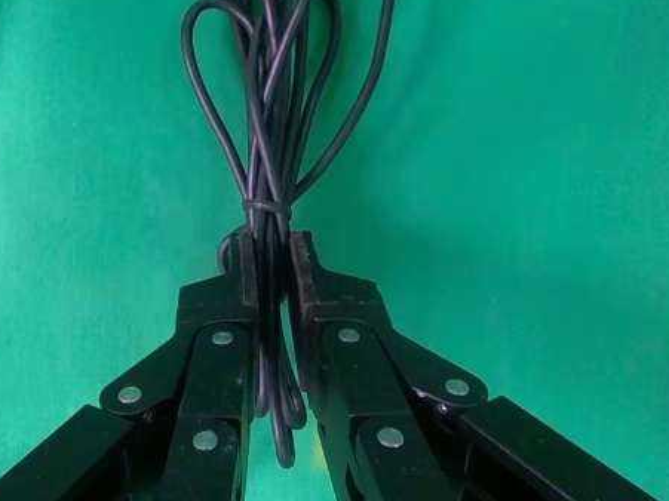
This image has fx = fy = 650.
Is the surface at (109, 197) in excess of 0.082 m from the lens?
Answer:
yes
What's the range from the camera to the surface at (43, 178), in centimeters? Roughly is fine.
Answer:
Around 15 cm.
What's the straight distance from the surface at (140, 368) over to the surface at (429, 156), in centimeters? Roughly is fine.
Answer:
The distance is about 12 cm.
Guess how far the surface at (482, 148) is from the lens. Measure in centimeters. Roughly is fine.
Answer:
Roughly 20 cm from the viewpoint.
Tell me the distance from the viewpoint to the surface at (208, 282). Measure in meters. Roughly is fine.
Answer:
Its depth is about 0.13 m.
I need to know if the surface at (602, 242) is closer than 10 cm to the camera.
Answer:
no
